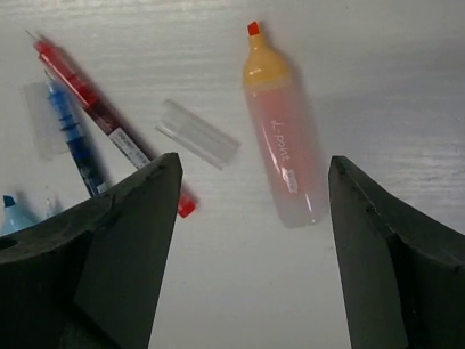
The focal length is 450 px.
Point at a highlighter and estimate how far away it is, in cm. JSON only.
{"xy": [280, 118], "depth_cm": 21.3}
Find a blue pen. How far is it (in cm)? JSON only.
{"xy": [81, 151], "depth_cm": 23.3}
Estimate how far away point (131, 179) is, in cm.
11.9
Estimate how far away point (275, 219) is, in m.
0.238
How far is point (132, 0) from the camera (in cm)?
21.5
